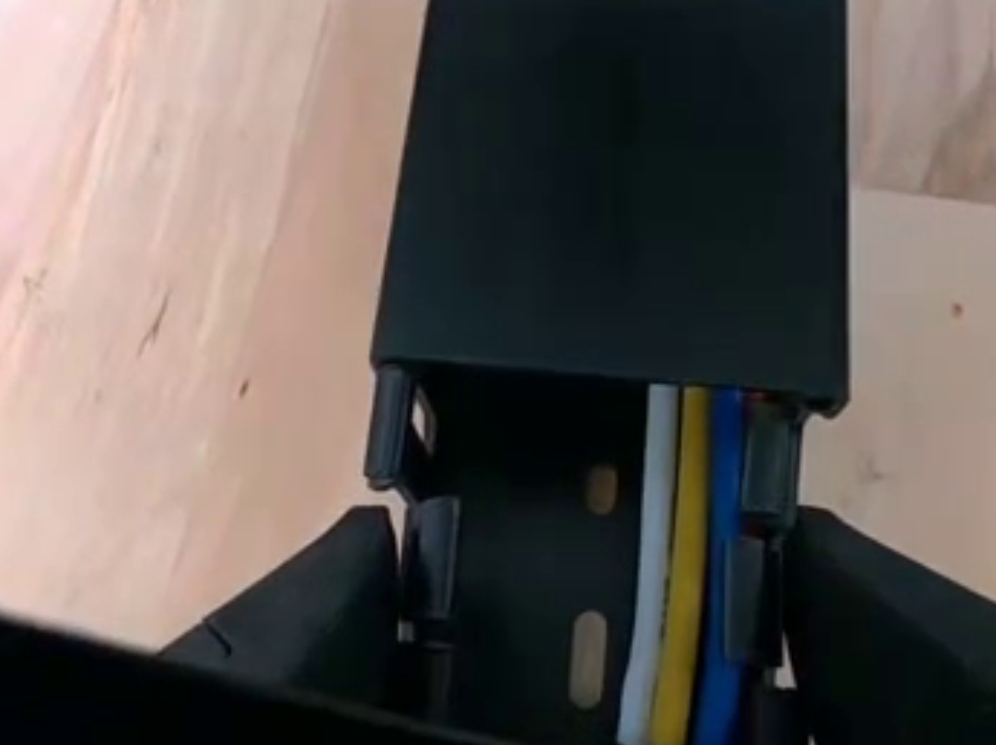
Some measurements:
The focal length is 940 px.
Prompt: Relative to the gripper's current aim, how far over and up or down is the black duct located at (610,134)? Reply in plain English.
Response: Approximately 0 inches right and 2 inches up.

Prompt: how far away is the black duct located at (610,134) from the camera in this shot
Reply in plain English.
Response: Its depth is about 4 inches.

